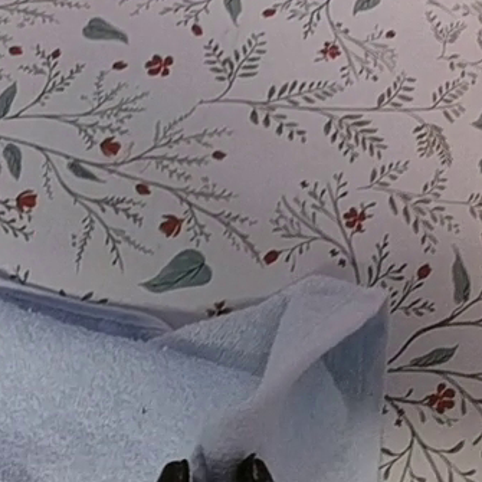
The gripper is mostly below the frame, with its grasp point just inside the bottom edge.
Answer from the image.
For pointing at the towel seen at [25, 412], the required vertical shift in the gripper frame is down.
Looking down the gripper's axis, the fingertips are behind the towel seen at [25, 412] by 8.6 centimeters.
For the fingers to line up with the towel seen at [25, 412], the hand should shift 8.4 centimeters to the left.
